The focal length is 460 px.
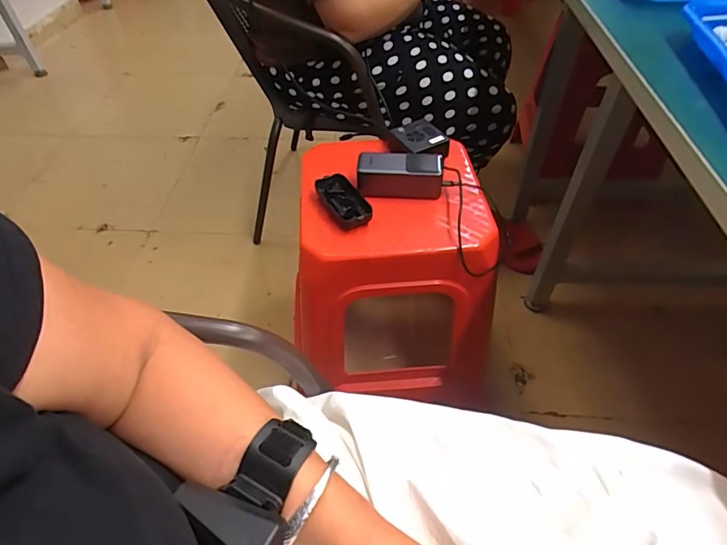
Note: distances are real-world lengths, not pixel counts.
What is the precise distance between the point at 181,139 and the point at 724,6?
1728 millimetres

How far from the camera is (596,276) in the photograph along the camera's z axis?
122.3 cm

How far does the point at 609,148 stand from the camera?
2.676 feet

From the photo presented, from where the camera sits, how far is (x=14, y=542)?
0.17 metres

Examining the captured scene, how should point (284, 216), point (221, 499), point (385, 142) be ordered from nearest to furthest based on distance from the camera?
1. point (221, 499)
2. point (385, 142)
3. point (284, 216)

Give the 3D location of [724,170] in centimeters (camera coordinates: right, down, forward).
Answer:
(26.0, -7.5, 33.9)

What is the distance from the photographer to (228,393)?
1.015 feet

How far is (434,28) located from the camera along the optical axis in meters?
1.13

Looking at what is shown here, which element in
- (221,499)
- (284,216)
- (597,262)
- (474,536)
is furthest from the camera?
(284,216)

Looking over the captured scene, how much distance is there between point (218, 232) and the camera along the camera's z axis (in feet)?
4.58

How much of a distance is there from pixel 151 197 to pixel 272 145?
0.61 m

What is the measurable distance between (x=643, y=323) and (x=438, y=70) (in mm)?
786

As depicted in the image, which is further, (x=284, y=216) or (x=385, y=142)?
(x=284, y=216)

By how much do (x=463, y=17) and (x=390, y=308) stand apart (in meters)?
0.77

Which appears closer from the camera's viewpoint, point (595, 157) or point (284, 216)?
point (595, 157)

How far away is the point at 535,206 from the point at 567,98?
33.7cm

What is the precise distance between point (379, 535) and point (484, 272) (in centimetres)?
46.3

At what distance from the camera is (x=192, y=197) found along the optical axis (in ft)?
5.05

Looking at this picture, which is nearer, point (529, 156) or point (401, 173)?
point (401, 173)

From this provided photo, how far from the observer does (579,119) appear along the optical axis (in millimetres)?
1227

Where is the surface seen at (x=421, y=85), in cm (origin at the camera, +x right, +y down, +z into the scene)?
(11.8, -38.6, 94.0)

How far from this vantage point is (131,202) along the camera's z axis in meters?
1.54

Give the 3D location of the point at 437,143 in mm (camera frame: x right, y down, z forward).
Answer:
(119, -211, 748)
